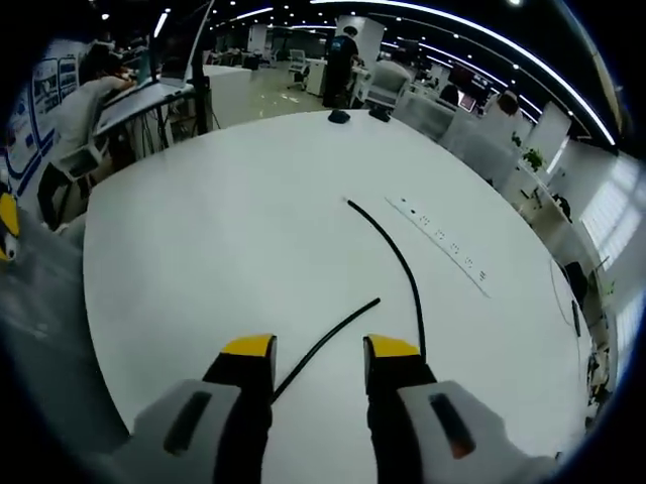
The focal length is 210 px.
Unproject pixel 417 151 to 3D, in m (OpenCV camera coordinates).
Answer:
(0.318, -0.316, 0.627)

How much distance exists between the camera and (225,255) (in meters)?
0.265

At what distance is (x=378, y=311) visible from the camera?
260 mm

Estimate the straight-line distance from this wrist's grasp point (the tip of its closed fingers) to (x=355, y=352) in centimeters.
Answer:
12.0

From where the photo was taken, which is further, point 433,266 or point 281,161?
point 281,161

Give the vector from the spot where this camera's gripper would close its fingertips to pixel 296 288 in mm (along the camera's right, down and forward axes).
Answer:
(-38, -7, 133)

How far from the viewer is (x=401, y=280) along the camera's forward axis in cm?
29.5

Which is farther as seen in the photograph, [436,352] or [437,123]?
[437,123]

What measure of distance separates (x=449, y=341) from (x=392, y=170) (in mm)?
406

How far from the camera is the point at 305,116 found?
2.041 feet

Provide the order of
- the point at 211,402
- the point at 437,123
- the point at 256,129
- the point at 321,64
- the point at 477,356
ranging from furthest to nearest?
the point at 321,64 > the point at 437,123 > the point at 256,129 > the point at 477,356 > the point at 211,402

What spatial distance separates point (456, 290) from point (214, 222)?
40.5 centimetres

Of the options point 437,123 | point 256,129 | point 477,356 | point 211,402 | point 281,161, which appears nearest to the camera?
point 211,402

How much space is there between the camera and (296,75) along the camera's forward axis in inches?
132.42

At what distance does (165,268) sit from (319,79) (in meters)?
4.239

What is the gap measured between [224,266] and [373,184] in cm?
33.5

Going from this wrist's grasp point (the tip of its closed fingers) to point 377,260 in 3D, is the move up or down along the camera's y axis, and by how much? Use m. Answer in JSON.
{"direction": "up", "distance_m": 0.038}

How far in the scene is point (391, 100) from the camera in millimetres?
2152

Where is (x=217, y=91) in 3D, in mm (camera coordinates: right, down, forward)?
(-887, -1281, 1270)

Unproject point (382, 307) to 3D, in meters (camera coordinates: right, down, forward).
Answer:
(0.076, 0.082, 0.264)

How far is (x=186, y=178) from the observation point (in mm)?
341

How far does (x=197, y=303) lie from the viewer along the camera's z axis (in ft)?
0.715

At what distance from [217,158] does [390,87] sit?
2574mm

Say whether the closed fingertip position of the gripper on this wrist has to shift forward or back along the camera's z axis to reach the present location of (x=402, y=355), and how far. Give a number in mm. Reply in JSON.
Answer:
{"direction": "back", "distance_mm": 40}

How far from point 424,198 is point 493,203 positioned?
14.82 inches

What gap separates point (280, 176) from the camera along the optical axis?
387 millimetres

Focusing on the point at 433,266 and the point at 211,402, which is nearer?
the point at 211,402
